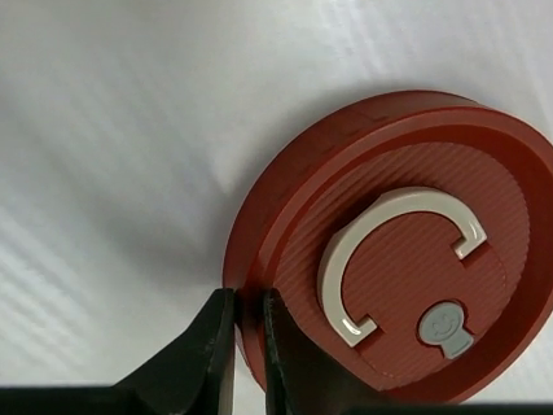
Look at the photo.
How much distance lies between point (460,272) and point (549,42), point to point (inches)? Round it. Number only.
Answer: 3
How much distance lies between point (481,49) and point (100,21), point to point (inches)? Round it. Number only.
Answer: 4
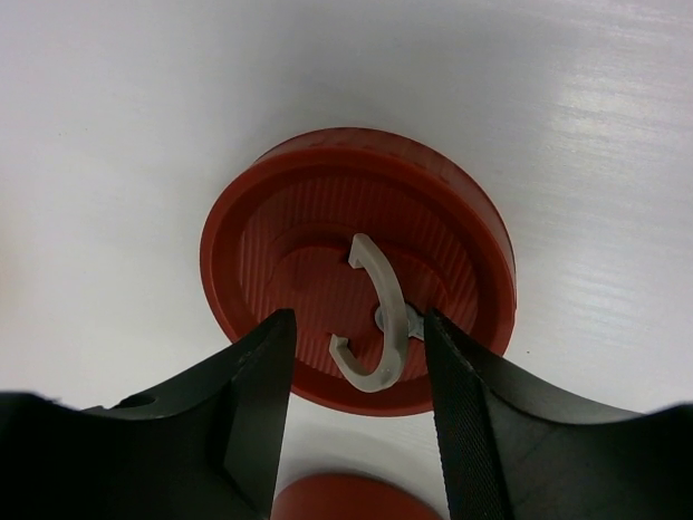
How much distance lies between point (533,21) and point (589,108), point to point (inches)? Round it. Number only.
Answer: 1
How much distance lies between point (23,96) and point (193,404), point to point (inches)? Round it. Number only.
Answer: 6
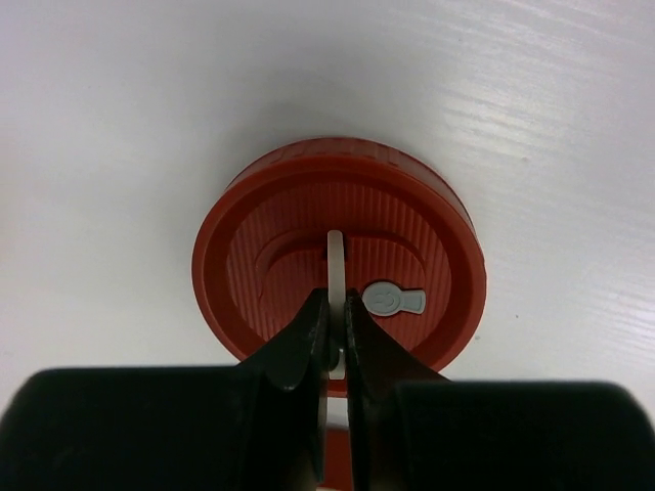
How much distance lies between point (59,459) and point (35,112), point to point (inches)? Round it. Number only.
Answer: 7
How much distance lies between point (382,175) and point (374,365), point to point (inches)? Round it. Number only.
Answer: 3
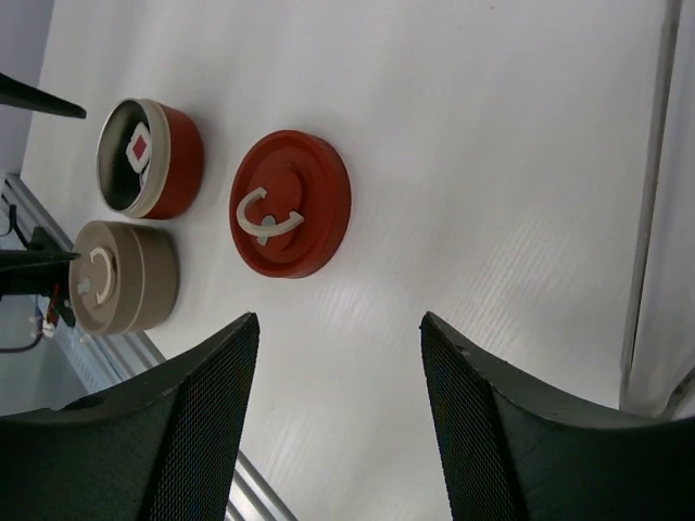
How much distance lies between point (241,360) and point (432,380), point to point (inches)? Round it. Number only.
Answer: 2
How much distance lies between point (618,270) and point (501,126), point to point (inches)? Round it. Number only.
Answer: 4
